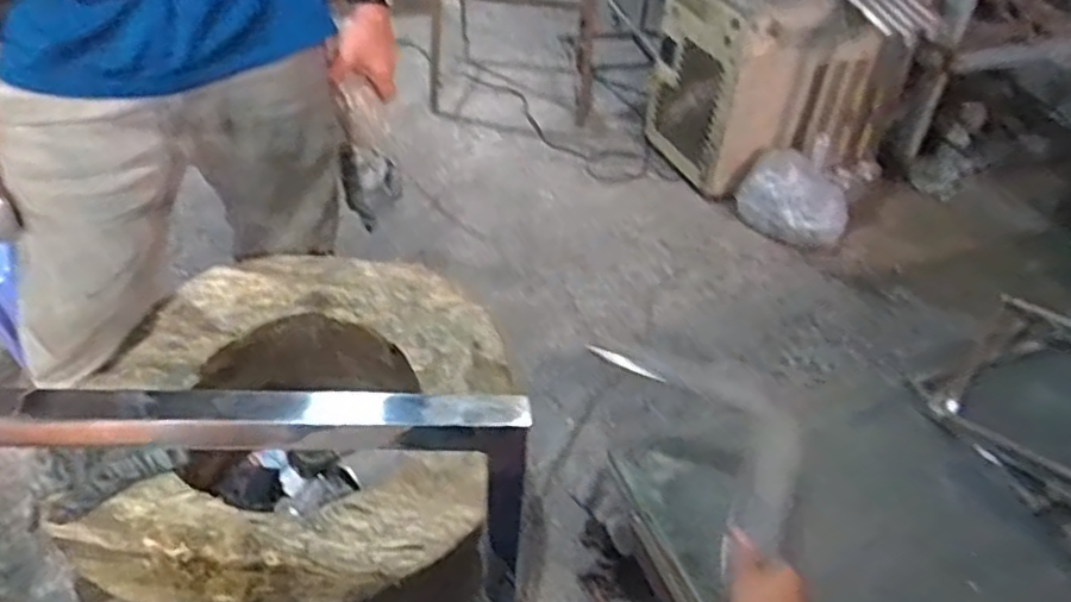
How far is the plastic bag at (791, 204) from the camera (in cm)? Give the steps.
Edges: (746, 172), (841, 237)
Actual size ≈ 27.5 cm
Apparent size = √((841 - 746)² + (237 - 172)²) = 115 px
Focal length ≈ 770 px
Distance from the camera = focal length × actual size / apparent size = 770 × 27.5 / 115 = 184.1 cm
